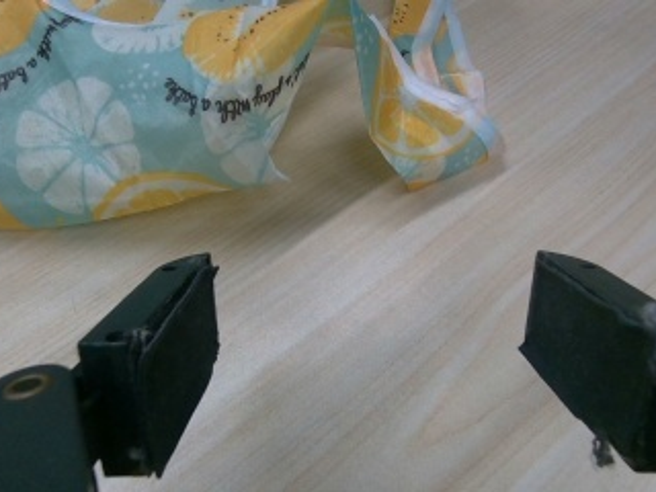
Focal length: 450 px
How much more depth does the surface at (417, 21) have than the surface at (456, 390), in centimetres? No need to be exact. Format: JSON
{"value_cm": 7}
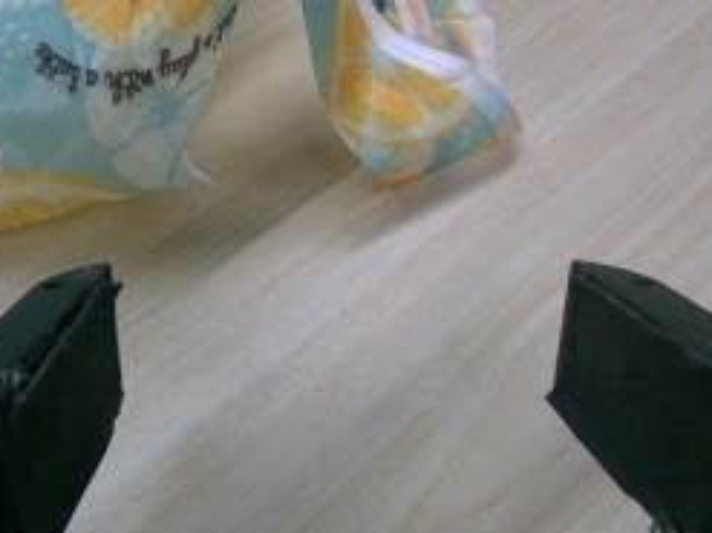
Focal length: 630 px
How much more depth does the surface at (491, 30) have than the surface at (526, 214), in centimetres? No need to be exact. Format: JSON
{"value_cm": 3}
